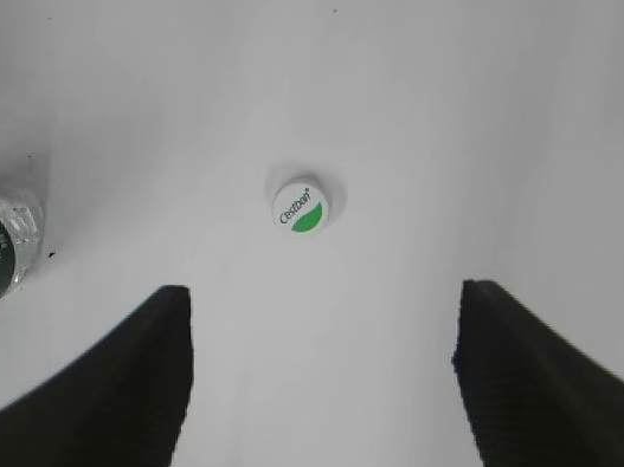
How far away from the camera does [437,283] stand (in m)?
0.323

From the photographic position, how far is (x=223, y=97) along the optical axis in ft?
1.007

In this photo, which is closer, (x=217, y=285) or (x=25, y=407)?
(x=25, y=407)

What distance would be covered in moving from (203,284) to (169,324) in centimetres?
23.1

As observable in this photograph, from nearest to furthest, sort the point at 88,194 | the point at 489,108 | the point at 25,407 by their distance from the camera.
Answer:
the point at 25,407
the point at 489,108
the point at 88,194

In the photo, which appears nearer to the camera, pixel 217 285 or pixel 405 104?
pixel 405 104

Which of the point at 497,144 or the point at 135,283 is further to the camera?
the point at 135,283

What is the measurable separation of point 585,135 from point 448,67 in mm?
80

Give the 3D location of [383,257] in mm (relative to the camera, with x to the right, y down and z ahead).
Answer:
(40, 13, 322)

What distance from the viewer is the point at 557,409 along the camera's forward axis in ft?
0.250

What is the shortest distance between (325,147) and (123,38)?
0.119m

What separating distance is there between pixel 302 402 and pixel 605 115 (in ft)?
0.756

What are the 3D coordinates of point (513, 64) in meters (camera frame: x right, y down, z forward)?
(0.103, -0.087, 0.292)

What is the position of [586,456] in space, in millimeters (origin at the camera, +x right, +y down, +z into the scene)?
(32, 26, 68)

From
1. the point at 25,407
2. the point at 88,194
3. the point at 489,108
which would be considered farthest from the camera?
the point at 88,194

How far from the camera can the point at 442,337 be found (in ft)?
1.086

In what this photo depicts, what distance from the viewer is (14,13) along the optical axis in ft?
0.999

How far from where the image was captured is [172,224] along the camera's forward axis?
1.070ft

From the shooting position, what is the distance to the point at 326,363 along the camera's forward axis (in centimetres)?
34.0

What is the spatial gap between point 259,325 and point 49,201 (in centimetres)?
13.6

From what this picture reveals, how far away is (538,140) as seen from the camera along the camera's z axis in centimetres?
30.0

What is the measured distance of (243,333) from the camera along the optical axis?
0.339m

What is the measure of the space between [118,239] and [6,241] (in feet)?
0.179
